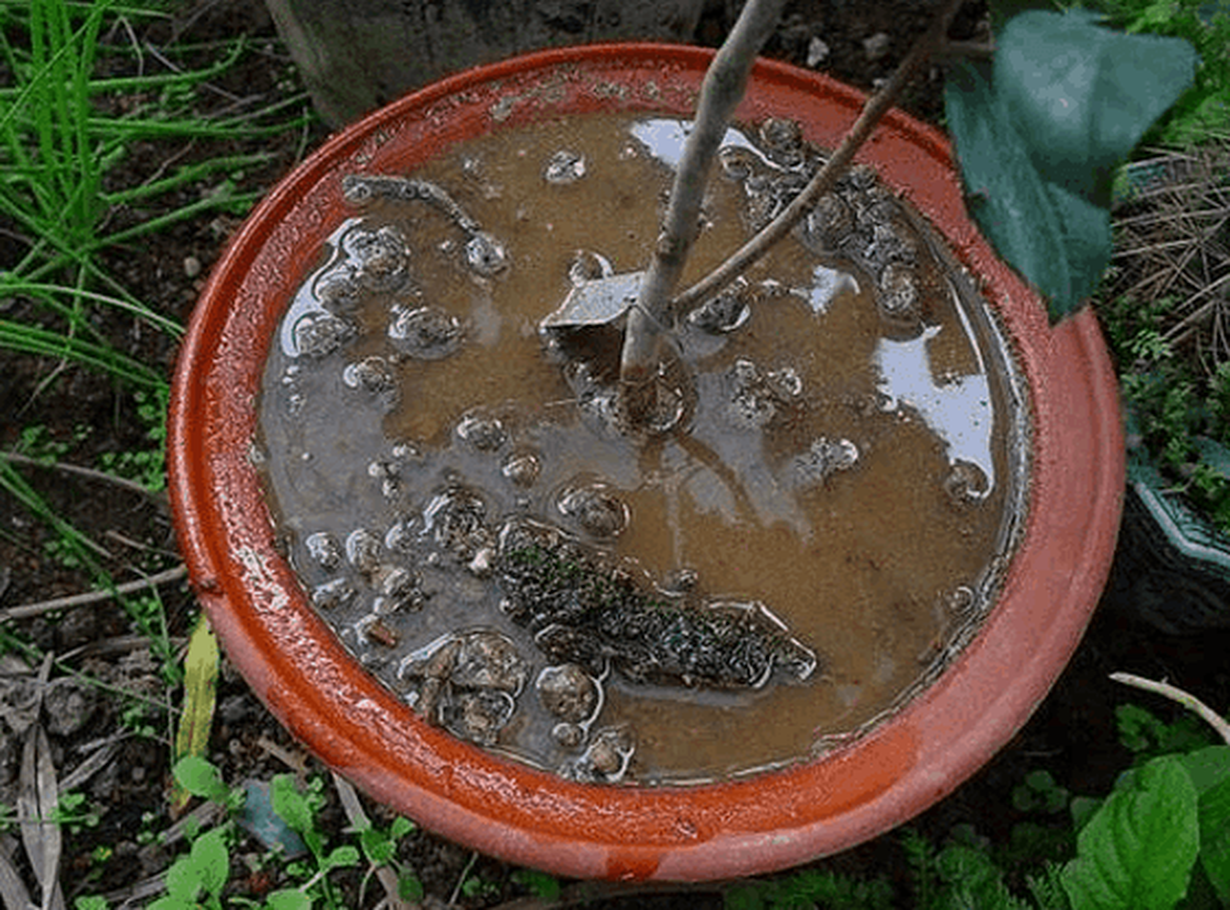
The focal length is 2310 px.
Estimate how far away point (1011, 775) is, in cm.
99.8
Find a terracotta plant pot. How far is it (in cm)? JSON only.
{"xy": [533, 794], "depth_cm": 79.7}
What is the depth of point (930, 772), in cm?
79.7
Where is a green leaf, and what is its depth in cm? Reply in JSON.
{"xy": [1057, 139], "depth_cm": 66.2}
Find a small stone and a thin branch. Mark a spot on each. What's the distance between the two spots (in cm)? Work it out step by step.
Small stone: at (424, 332), depth ≈ 89.0 cm
Thin branch: at (1180, 700), depth ≈ 82.0 cm
Difference in the image plane ≈ 30.5 cm
Depth difference = 89.0 - 82.0 = 7.0 cm
Total distance = sqrt(difference in the image plane^2 + depth difference^2) = sqrt(30.5^2 + 7.0^2) = 31.3 cm
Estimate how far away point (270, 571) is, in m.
0.837
